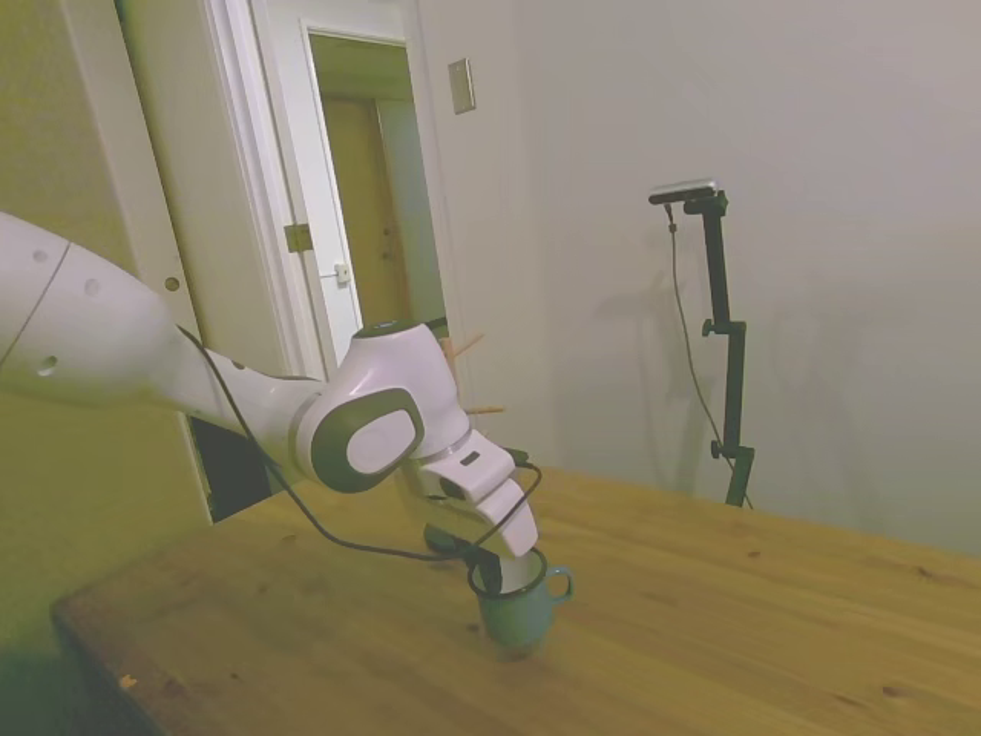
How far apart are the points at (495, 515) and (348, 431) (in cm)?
16.6
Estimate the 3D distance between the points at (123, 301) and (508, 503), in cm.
36.7
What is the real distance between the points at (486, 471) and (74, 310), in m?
0.357
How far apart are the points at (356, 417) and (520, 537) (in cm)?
20.5
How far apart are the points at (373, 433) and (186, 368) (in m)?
0.173
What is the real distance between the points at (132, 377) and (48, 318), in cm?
6.6
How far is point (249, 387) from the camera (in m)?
0.582
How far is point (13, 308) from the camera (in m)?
0.363
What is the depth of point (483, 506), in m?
0.581
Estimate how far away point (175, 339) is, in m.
0.468
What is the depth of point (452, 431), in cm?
60.5
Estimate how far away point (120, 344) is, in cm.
40.1
